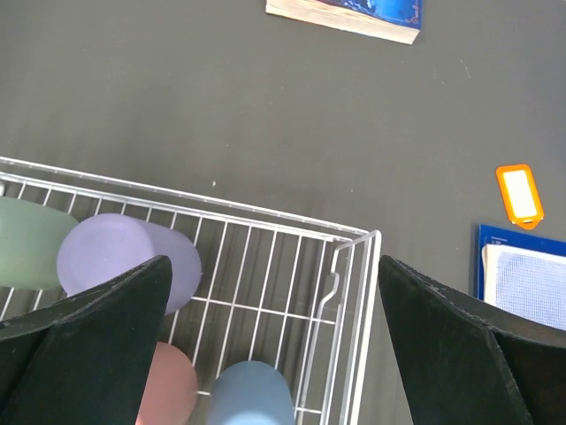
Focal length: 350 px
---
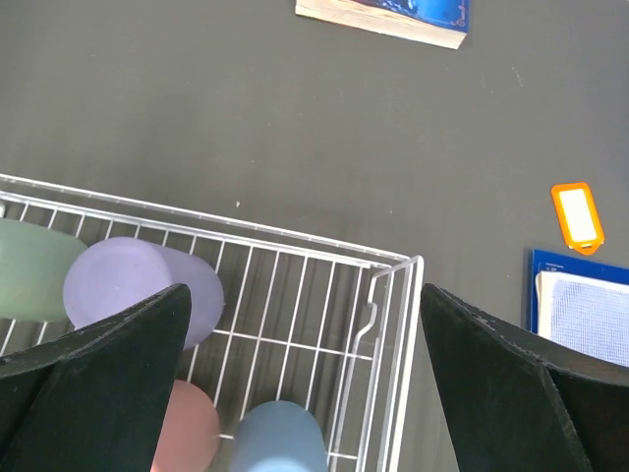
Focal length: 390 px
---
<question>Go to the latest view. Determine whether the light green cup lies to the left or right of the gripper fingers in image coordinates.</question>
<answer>left</answer>
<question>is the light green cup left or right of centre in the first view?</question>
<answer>left</answer>
